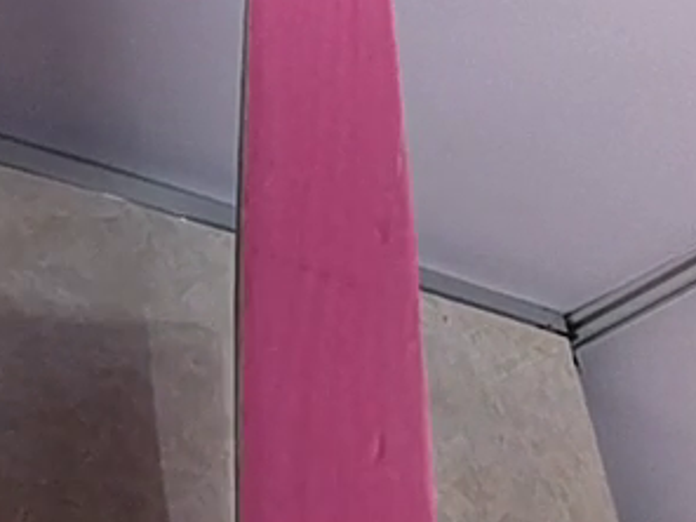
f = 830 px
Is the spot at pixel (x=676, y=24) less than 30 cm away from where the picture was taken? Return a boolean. False
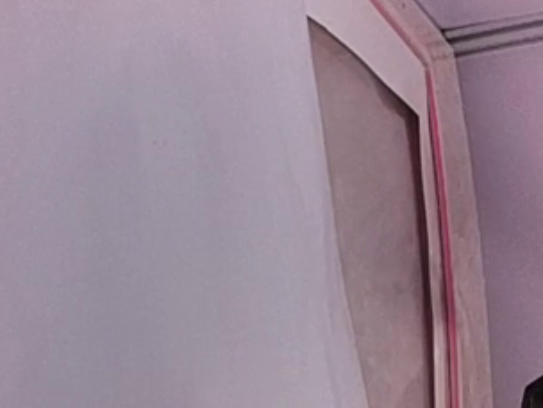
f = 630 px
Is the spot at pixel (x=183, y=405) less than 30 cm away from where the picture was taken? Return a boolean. True
